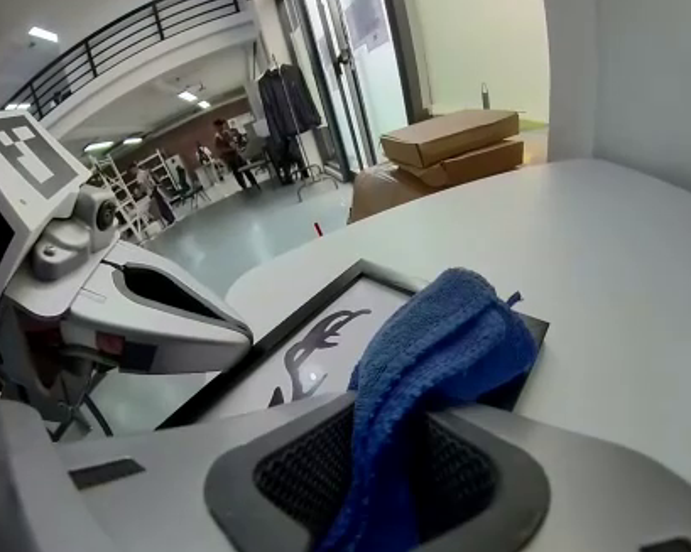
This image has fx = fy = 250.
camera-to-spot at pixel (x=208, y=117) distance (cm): 370
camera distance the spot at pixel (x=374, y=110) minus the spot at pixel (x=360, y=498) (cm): 148
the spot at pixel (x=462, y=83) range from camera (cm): 81
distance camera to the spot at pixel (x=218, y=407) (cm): 15
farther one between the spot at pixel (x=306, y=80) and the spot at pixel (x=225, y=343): spot at pixel (x=306, y=80)
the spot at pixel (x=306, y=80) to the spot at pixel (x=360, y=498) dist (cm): 314
